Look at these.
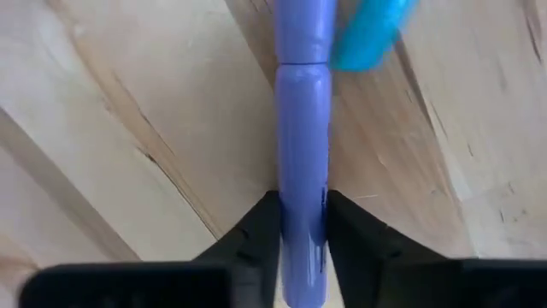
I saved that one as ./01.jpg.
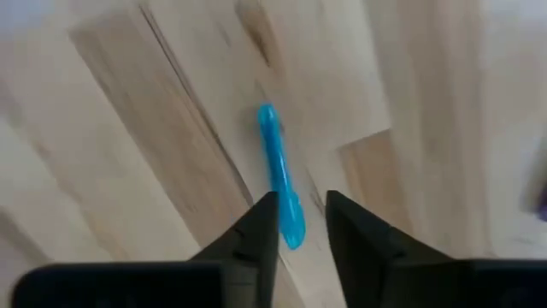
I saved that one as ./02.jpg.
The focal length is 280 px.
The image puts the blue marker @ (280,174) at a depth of 156 mm.
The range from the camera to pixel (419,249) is 62 mm.
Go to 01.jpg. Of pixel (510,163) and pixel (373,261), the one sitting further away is pixel (510,163).
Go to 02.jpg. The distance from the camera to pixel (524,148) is 167 mm.
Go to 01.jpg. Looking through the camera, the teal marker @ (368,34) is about 76 mm away.
